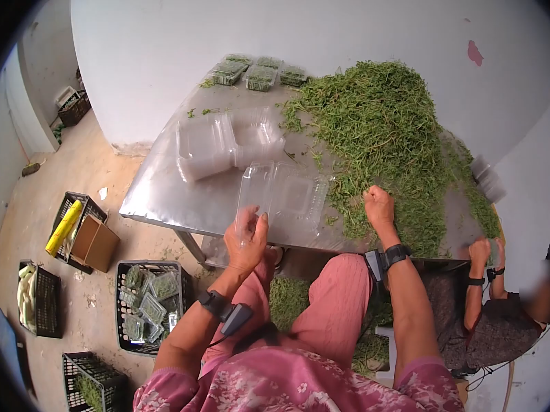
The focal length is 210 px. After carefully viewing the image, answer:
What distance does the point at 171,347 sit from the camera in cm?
25.7

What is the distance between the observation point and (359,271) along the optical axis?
0.399 metres

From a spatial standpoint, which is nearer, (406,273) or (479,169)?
(406,273)

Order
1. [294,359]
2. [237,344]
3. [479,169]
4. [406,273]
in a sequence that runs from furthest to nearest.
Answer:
[479,169] → [237,344] → [406,273] → [294,359]

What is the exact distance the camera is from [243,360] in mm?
290

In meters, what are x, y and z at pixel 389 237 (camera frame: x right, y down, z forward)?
(0.238, 0.065, 0.390)

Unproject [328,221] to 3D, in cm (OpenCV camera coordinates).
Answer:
(12.1, 3.5, 46.7)

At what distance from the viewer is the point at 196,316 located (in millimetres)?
309

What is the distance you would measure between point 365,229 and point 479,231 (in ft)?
2.137

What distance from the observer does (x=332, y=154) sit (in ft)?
1.907

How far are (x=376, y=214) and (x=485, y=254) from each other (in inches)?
20.35

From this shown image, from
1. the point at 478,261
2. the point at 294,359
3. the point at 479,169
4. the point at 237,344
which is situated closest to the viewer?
the point at 294,359

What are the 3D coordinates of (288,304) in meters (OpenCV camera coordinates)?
(0.068, 0.541, 1.069)

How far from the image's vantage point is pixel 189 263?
1.148 metres

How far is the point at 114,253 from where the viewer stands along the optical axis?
3.554 feet

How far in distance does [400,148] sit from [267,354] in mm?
636

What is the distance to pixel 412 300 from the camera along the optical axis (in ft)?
0.971

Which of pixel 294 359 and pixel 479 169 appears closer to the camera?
pixel 294 359

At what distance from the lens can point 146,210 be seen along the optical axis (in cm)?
41.9

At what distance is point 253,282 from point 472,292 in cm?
72.6

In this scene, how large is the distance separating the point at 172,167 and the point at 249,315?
38.2 centimetres

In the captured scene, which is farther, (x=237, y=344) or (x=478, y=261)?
(x=478, y=261)

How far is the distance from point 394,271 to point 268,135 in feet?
1.361
